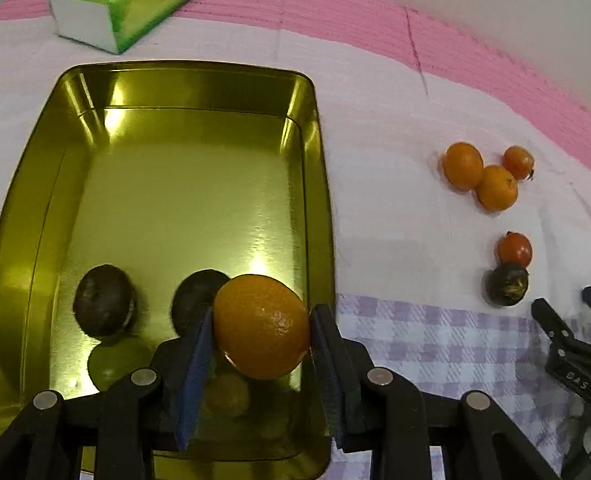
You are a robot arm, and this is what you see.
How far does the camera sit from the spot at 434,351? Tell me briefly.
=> About 20.6cm.
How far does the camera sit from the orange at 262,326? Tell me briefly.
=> About 10.6cm.
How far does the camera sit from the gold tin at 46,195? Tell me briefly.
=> About 17.3cm.
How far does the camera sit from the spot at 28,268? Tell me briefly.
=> About 15.4cm.
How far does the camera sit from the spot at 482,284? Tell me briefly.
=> About 23.4cm.
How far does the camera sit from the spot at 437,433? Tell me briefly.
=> About 6.7cm.
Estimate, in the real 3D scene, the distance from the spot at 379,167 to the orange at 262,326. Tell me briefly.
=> That's roughly 18.1cm.
